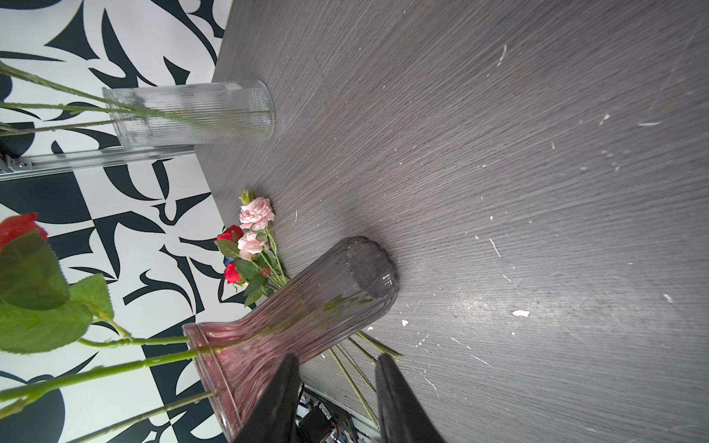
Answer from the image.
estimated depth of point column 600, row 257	17 cm
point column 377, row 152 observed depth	28 cm
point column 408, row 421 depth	6 cm
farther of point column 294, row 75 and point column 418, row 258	Point column 294, row 75
